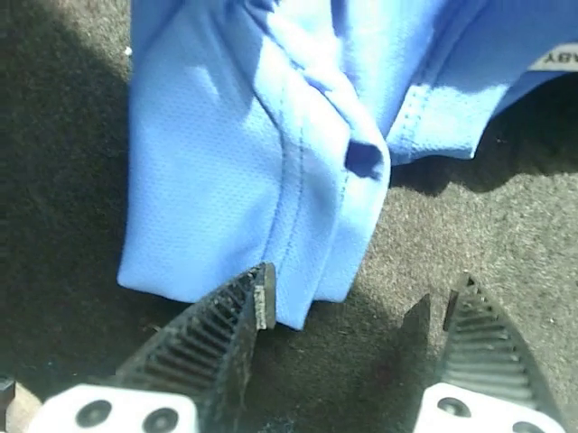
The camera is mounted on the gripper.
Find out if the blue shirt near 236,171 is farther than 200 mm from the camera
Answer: No.
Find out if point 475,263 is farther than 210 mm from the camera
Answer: No.
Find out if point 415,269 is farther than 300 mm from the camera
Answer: No.
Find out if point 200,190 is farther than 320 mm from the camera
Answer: No.
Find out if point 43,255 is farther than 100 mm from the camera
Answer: Yes.
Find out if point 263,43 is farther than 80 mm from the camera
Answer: Yes.
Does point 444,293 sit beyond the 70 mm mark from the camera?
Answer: Yes.
